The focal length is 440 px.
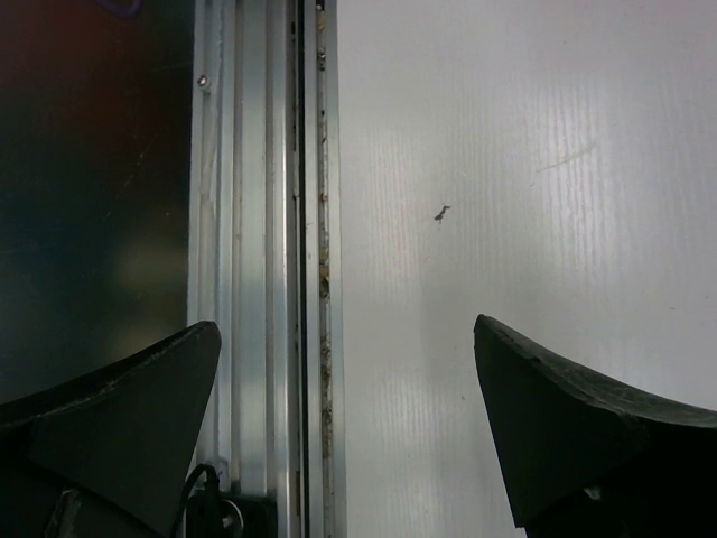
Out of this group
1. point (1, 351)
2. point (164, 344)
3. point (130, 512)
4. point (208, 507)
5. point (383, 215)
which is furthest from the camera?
point (1, 351)

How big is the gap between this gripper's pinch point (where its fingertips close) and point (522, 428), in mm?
65

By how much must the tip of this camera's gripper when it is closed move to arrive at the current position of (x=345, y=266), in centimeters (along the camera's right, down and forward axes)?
(-0.5, -2.3, 15.1)

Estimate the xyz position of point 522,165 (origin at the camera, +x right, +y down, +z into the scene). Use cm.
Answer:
(9.8, -6.5, 26.7)

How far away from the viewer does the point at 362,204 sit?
30.2 cm

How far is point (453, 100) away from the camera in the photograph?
28.7cm

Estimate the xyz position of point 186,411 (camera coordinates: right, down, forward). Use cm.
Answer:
(-4.8, 3.8, 12.1)

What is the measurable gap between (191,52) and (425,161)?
236 millimetres

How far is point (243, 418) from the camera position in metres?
0.32

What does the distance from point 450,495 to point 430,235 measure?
157 mm

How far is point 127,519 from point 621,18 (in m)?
0.33

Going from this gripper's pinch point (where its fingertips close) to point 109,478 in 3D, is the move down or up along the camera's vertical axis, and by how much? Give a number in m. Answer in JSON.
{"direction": "down", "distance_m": 0.021}

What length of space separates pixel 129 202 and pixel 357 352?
0.24m

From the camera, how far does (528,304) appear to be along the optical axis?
25.7cm

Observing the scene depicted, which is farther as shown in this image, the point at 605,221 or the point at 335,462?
the point at 335,462

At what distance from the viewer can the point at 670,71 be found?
0.803 ft

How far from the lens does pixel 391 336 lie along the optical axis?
0.28 m

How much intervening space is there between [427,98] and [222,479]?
303 millimetres

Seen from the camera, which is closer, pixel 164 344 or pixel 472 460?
pixel 164 344

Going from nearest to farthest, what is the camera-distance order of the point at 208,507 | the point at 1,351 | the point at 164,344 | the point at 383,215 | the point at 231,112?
the point at 164,344 < the point at 383,215 < the point at 208,507 < the point at 231,112 < the point at 1,351

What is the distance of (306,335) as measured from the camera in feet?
1.06

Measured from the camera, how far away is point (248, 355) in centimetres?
32.2

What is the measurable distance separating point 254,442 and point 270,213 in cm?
16.6

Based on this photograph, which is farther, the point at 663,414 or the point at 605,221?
the point at 605,221

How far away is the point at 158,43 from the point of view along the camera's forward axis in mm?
390

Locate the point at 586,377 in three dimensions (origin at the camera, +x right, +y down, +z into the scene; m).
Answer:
(0.047, 0.022, 0.092)

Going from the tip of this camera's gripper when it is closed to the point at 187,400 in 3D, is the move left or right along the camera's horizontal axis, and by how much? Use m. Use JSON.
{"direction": "left", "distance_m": 0.043}
